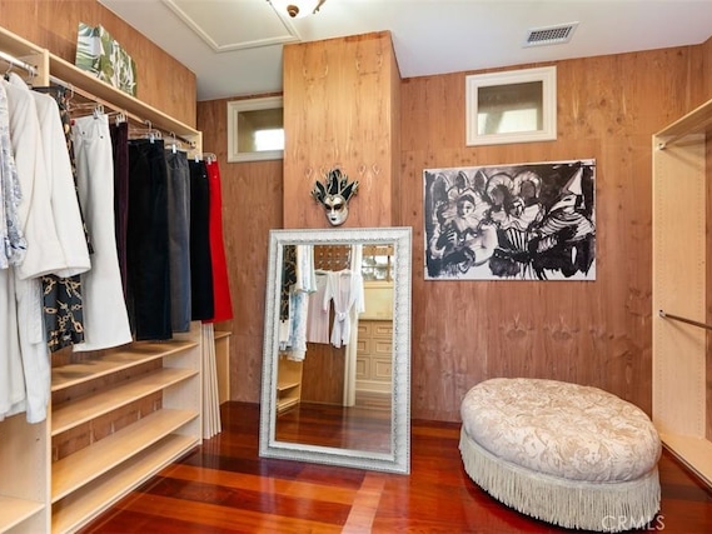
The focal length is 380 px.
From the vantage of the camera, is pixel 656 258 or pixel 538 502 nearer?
pixel 538 502

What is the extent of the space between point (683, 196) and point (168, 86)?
3.54 metres

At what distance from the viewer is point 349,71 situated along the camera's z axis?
247 centimetres

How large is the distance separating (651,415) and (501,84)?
254 cm

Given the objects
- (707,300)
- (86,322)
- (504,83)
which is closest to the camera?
(86,322)

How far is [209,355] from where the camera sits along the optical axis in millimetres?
2701

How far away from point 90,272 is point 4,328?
38 cm

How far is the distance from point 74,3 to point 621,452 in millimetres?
3486

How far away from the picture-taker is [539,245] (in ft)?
8.70

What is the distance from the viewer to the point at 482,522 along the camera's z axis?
173cm

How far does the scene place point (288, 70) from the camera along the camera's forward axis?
260cm

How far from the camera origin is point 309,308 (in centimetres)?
242

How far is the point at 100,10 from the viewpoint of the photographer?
2.21 metres

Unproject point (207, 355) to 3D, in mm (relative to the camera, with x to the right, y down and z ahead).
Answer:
(-1037, 621, 2670)

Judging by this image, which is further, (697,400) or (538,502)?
(697,400)

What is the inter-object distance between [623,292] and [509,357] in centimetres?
89

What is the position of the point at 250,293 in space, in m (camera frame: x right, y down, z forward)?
(-0.89, 0.22, 3.26)

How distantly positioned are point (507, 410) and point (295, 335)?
131 cm

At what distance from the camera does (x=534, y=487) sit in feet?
5.61

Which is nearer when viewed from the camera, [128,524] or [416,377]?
[128,524]

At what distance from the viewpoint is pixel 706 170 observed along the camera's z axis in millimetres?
2331

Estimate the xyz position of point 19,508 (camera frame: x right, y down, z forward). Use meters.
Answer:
(-1.35, 0.97, 1.56)

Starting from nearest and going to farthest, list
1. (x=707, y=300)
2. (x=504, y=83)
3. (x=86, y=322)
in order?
(x=86, y=322) → (x=707, y=300) → (x=504, y=83)
